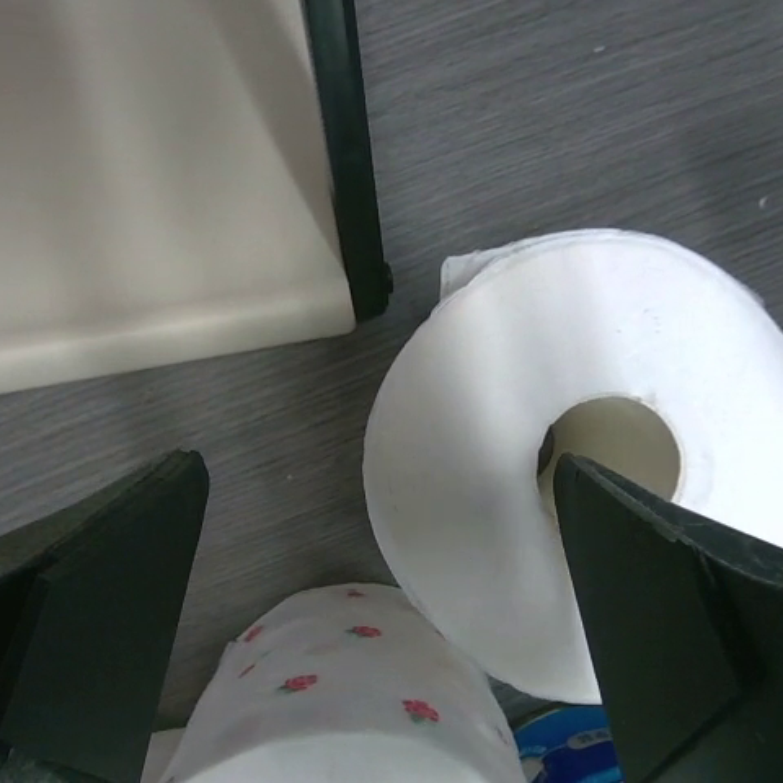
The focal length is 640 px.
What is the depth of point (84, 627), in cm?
9.1
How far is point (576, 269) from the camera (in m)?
0.150
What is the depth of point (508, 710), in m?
0.245
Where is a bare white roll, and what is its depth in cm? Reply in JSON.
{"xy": [614, 330], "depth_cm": 15.0}
